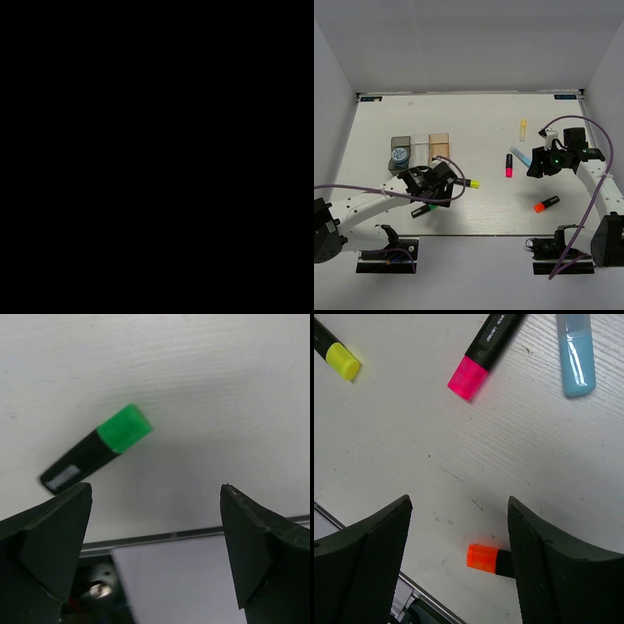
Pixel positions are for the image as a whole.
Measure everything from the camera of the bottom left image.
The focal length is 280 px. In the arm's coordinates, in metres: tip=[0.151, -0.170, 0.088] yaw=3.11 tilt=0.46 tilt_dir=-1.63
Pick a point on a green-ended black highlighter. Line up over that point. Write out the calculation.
Green-ended black highlighter: pixel (96, 450)
Going straight down, the gripper lands at: (157, 438)
Offset right in the image ≈ -0.047 m
Offset up in the image ≈ -0.005 m
Image right, in the arm's axes = (cos(yaw), sin(yaw)) = (cos(3.11), sin(3.11)) = (-1.000, 0.032)
Image up, in the arm's axes = (-sin(yaw), cos(yaw)) = (-0.032, -1.000)
Move = offset right × image right + offset up × image up = -0.047 × (-1.000, 0.032) + (-0.005) × (-0.032, -1.000) = (0.047, 0.003) m
Target = tip + move = (0.151, -0.170) + (0.047, 0.003) = (0.198, -0.167) m
Distance to move = √(0.047² + 0.003²) = 0.047 m
Lined up before the move (within 0.02 m)? 0.047 ≥ 0.02, so no
